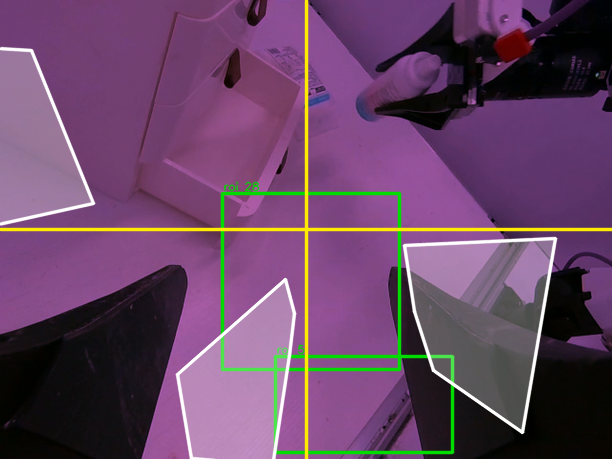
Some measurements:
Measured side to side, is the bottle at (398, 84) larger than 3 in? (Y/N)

N

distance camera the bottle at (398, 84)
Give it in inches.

15.2 in

